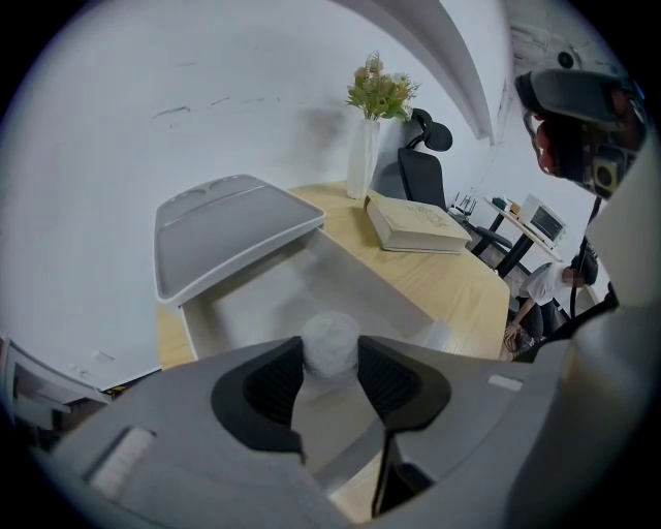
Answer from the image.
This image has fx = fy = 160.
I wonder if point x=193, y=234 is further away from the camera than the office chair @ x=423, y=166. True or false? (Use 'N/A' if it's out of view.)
False.

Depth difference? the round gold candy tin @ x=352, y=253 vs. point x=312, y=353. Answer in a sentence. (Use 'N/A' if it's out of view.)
N/A

